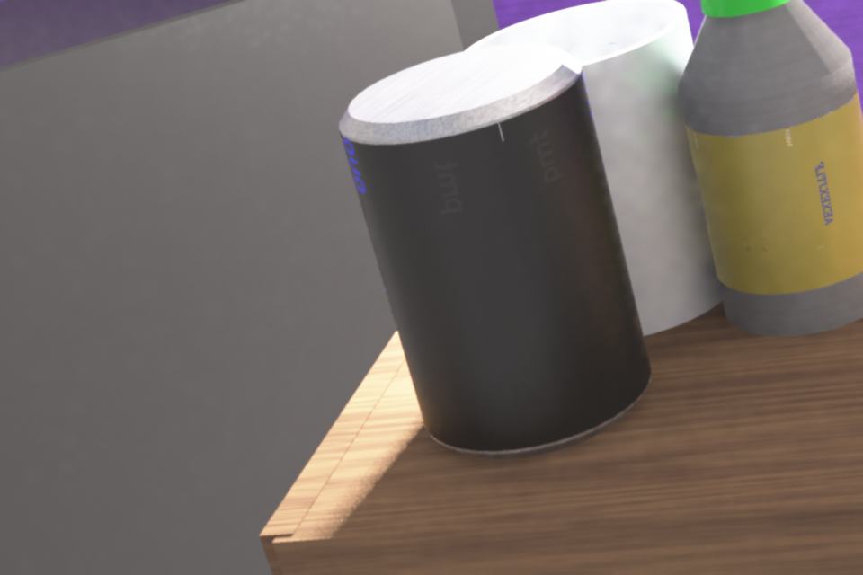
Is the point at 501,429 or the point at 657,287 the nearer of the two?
the point at 501,429

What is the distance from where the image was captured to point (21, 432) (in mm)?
2072

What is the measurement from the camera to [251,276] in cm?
205.4

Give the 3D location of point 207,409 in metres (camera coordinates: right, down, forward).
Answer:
(-0.272, 0.148, 2.101)

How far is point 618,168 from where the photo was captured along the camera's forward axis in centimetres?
56.0

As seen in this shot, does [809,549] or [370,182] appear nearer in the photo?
[809,549]

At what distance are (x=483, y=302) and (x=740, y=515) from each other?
95 mm

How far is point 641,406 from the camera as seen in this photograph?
1.754ft

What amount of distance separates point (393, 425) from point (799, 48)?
6.94 inches

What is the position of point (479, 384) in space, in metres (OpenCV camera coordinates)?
(0.014, 0.029, 0.512)

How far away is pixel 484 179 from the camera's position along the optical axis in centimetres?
48.6

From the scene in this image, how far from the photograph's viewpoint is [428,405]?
0.533m

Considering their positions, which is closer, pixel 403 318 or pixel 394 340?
pixel 403 318

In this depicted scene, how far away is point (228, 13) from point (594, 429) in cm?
149.7

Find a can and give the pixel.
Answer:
[499, 249]

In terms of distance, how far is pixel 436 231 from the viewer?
1.623ft

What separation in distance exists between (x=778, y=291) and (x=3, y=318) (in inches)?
62.81

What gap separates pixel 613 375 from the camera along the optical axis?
519mm
